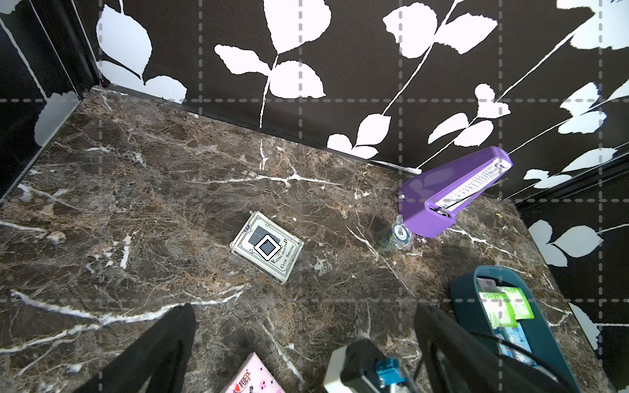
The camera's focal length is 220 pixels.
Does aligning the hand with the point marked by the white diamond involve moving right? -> no
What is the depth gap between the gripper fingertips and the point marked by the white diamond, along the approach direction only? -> 19.2 centimetres
